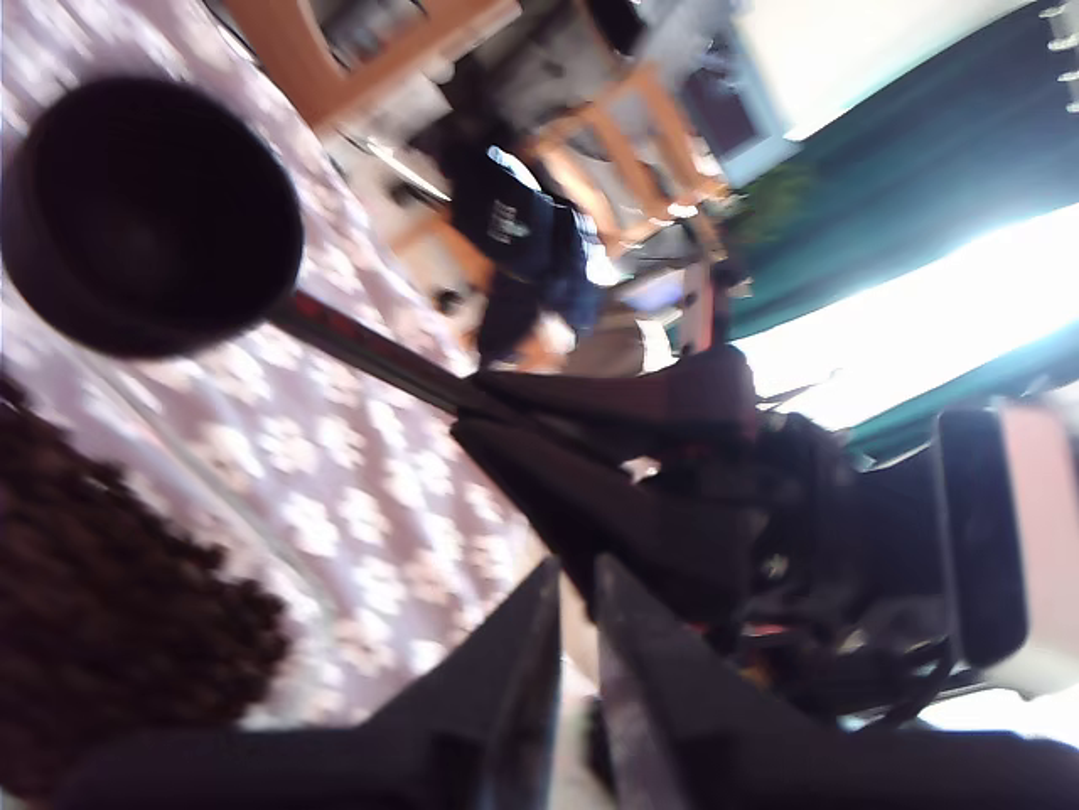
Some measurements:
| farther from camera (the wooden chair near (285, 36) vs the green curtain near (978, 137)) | green curtain |
